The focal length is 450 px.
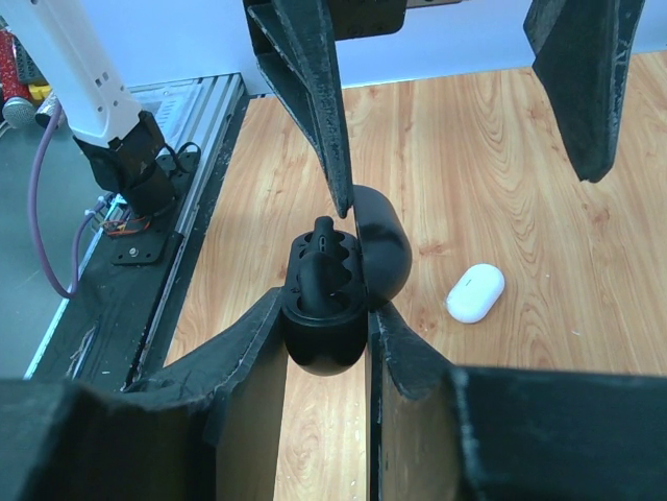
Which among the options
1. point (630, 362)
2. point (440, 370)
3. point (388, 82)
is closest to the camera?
point (440, 370)

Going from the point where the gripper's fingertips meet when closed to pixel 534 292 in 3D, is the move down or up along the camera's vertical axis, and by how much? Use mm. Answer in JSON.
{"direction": "down", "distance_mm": 25}

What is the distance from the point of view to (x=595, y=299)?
421 mm

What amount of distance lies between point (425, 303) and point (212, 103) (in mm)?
519

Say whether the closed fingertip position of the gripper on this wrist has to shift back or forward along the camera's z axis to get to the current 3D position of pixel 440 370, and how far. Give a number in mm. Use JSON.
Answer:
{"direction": "back", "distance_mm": 69}

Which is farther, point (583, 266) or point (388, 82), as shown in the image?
point (388, 82)

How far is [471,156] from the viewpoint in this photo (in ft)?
1.85

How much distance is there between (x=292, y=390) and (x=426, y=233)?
226mm

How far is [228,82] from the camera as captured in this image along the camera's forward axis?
0.79m

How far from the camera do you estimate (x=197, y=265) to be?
548 millimetres

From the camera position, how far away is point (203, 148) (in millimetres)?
683

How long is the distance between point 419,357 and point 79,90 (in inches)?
18.78

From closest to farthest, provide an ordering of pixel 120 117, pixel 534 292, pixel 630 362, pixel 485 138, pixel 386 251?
pixel 386 251
pixel 630 362
pixel 534 292
pixel 120 117
pixel 485 138

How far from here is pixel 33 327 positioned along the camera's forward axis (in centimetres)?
53.9

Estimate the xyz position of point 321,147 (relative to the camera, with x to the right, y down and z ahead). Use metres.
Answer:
(-0.004, -0.033, 0.144)

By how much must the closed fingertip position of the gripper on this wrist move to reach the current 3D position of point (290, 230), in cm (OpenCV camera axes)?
(-4.9, -4.2, 40.3)

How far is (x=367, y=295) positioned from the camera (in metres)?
0.11

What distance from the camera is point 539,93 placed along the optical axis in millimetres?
607

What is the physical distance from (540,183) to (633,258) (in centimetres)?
13.0

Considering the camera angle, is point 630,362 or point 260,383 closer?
point 260,383

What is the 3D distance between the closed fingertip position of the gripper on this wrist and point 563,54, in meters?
0.12

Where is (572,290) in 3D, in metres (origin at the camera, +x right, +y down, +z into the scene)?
(0.233, 0.039, 0.431)

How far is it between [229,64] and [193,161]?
9.25 inches

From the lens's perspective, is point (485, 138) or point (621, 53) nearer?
point (621, 53)

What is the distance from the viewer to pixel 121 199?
642mm

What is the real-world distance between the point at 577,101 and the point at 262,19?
111 mm

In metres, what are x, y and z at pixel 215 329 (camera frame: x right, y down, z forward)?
(-0.128, 0.086, 0.489)
